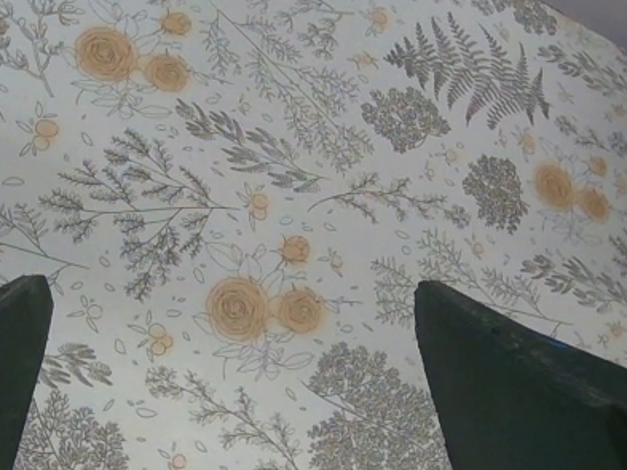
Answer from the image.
<question>So how far away from us is point (409, 163) in this picture?</question>
<answer>46.5 cm</answer>
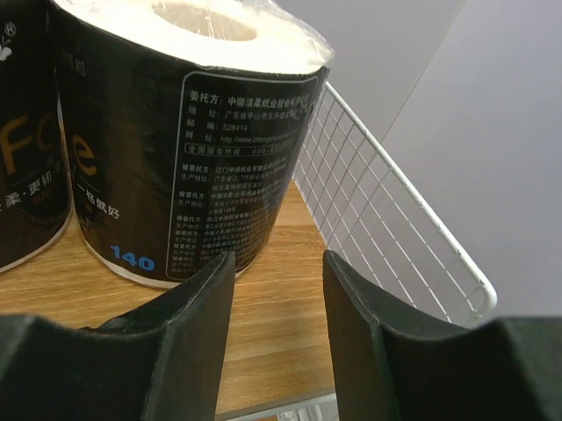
<question>So how far away from us is point (194, 244) in this picture?</question>
<answer>13.5 cm</answer>
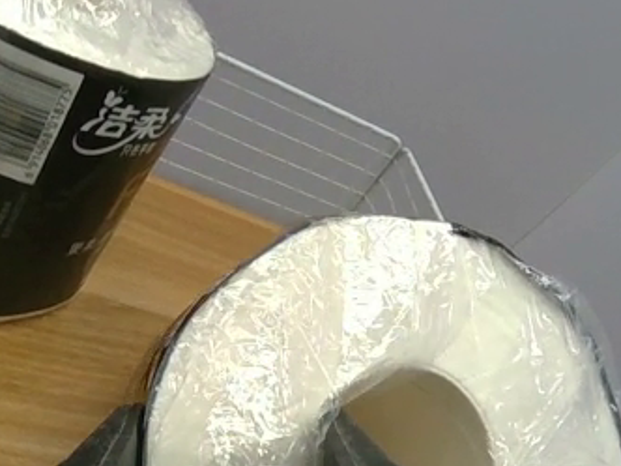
<question>So how far away from us is point (38, 182) in this picture?</question>
<answer>19.9 cm</answer>
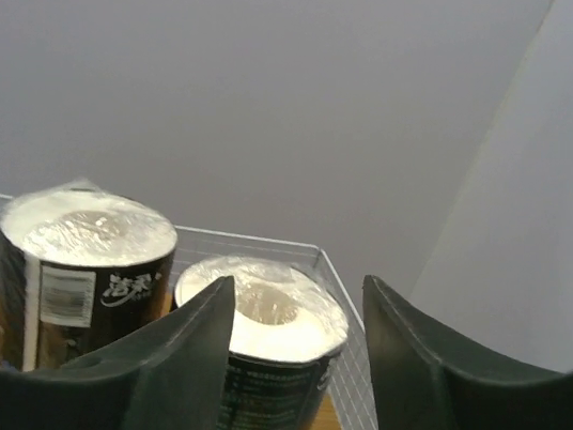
<question>So how far away from us is point (230, 375) in this picture?</question>
<answer>18.3 cm</answer>
